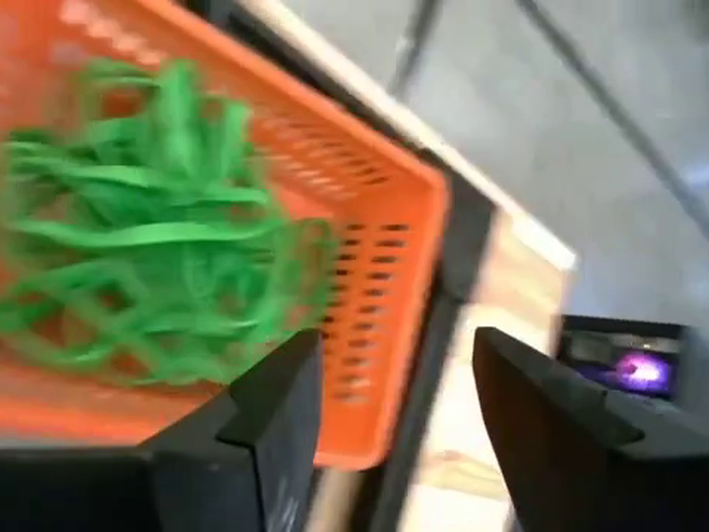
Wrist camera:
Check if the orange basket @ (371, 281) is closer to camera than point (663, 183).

Yes

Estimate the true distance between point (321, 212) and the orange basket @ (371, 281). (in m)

0.042

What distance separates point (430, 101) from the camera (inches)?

55.2

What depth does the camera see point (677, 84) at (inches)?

98.4

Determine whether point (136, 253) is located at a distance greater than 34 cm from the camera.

No

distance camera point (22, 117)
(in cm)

14.4

